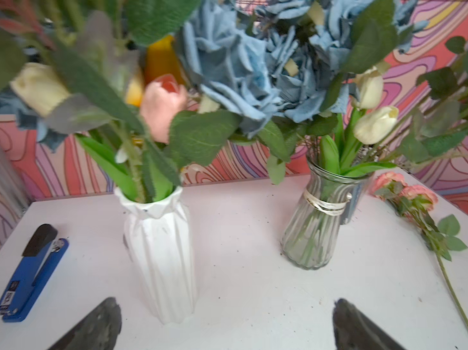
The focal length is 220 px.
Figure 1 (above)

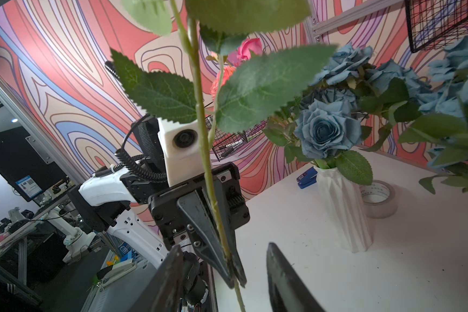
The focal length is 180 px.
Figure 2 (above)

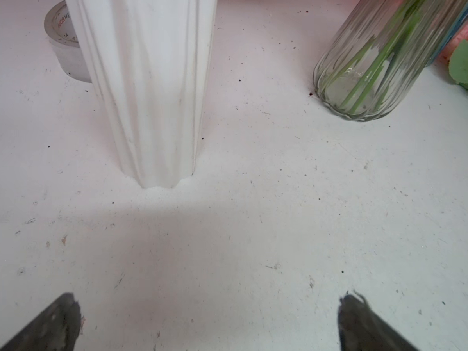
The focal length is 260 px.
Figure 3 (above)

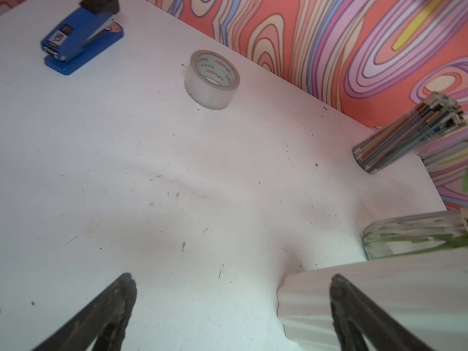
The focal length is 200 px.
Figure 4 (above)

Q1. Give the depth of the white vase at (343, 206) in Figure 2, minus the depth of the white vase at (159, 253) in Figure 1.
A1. 16.5 cm.

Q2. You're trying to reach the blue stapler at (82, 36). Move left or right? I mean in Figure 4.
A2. Left.

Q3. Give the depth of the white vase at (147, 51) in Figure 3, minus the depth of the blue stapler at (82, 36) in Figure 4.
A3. -15.3 cm.

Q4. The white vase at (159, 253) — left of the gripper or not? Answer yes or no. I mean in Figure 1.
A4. Yes.

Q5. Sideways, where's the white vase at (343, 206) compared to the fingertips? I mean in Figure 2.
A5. 26.0 cm to the right.

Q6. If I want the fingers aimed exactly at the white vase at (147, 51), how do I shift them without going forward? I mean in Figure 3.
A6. 2.7 cm to the left, then 7.5 cm up.

